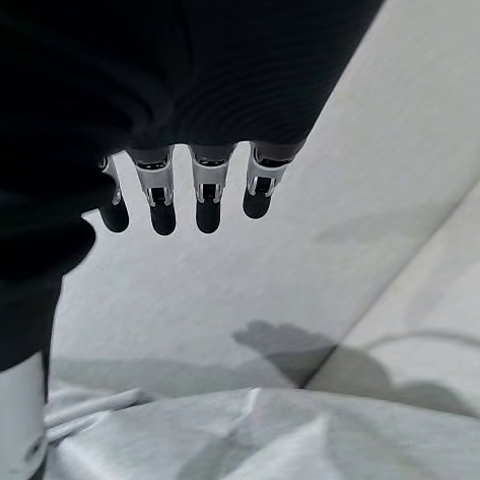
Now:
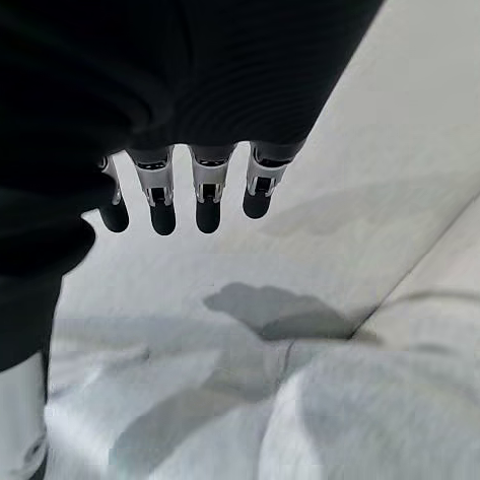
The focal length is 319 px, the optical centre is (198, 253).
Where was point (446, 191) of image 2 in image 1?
[392, 248]
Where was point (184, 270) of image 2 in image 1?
[170, 313]
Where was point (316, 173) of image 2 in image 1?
[283, 232]
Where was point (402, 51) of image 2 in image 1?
[350, 139]
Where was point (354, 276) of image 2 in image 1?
[319, 319]
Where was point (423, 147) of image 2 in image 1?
[371, 213]
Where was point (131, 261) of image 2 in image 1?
[124, 305]
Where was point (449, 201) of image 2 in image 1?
[395, 257]
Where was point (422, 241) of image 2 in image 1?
[375, 289]
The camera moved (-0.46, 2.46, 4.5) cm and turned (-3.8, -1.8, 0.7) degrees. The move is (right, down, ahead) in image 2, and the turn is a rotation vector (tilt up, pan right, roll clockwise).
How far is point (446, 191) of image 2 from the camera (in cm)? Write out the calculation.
Match in image 1: (392, 248)
Lens distortion: small
Without the rotation = (392, 248) rotated by (3.8, 1.8, -0.7) degrees = (407, 224)
Shift in x = 407 − 446 = -39 px
Pixels from centre = 407 − 198 = 209 px
Depth = (focal length × move right − pixels from centre × move ahead) / shift = (319 × (-0.46) − 209 × 4.5) / (-39) = (-146.74 − 940.5) / (-39) = -1087.24 / (-39) = 27.9 cm
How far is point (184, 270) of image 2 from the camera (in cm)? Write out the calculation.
Match in image 1: (170, 313)
Lens distortion: small
Without the rotation = (170, 313) rotated by (3.8, 1.8, -0.7) degrees = (181, 291)
Shift in y = 291 − 270 = 21 px
Pixels from centre = 291 − 253 = 38 px
Depth = (focal length × move down − pixels from centre × move ahead) / shift = (319 × 2.46 − 38 × 4.5) / 21 = (784.74 − 171) / 21 = 613.74 / 21 = 29.2 cm
